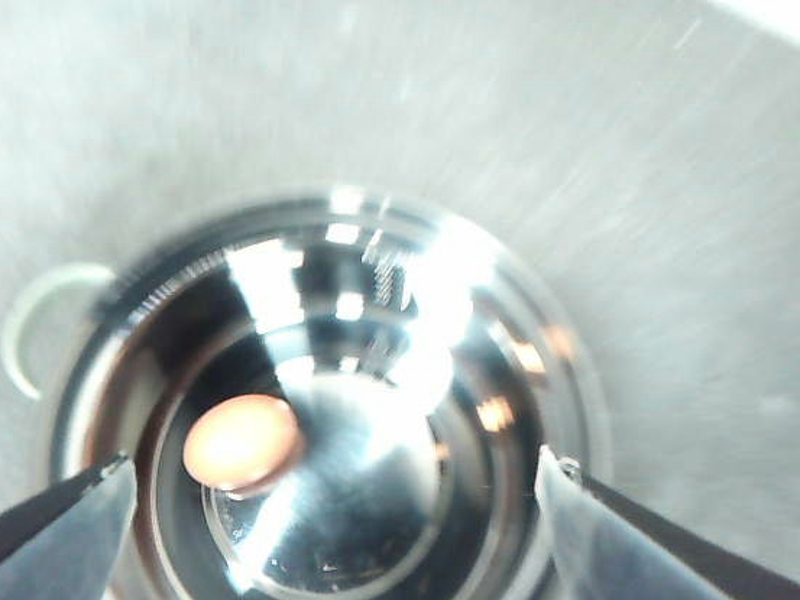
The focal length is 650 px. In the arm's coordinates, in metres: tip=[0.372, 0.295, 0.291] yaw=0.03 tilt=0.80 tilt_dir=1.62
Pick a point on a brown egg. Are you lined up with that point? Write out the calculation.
Brown egg: pixel (245, 440)
Spot straight below the gripper: (351, 576)
Gap right in the image: about -0.051 m
Gap up in the image: about 0.057 m
Image right, in the arm's axes = (cos(yaw), sin(yaw)) = (cos(0.03), sin(0.03)) = (1.000, 0.030)
Image up, in the arm's axes = (-sin(yaw), cos(yaw)) = (-0.030, 1.000)
Move = gap right * image right + gap up * image up = -0.051 * (1.000, 0.030) + 0.057 * (-0.030, 1.000) = (-0.053, 0.055) m
Goal = tip + move = (0.372, 0.295) + (-0.053, 0.055) = (0.319, 0.350) m
Length of the move = sqrt((-0.053)^2 + 0.055^2) = 0.076 m
Lined up (within 0.02 m)? 0.076 >= 0.02, so no
